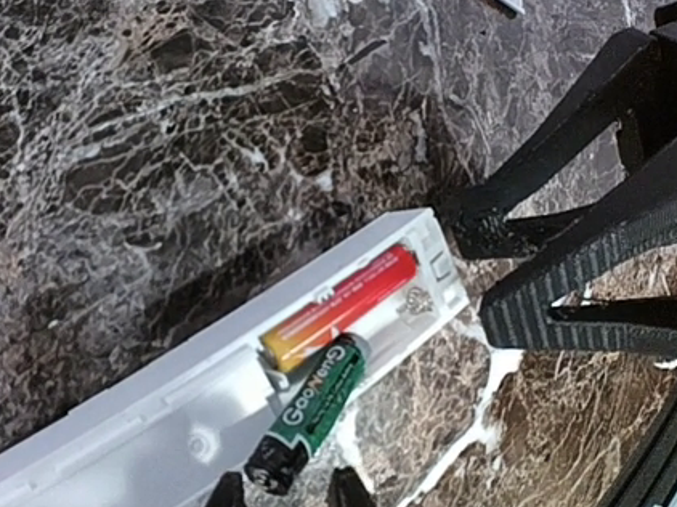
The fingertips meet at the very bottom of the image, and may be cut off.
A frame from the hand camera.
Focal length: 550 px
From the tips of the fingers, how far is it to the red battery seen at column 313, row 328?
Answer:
3.8 centimetres.
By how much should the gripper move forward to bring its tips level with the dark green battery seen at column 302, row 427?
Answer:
1.4 centimetres.
